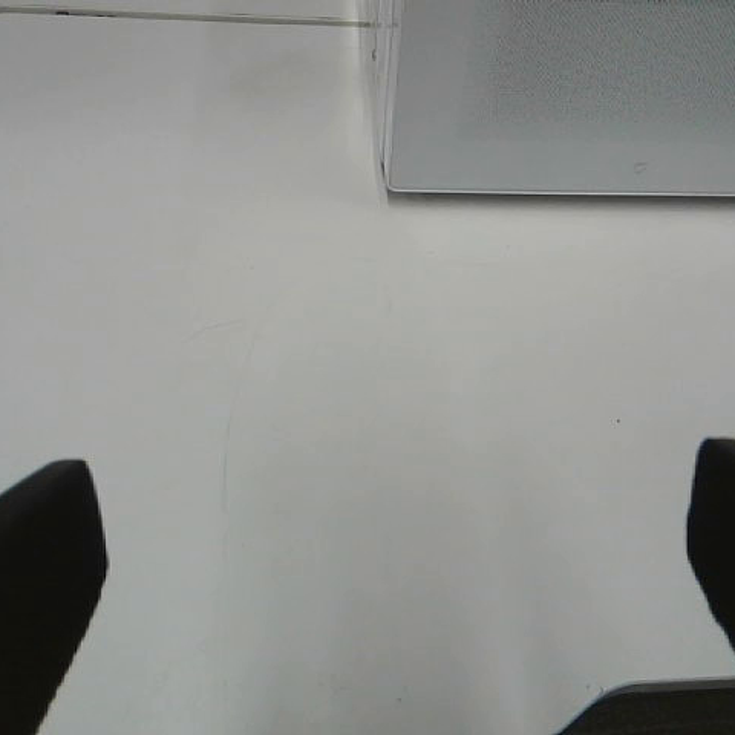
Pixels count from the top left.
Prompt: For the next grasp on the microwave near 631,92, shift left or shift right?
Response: right

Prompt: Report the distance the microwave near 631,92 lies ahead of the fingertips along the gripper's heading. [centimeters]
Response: 40.5

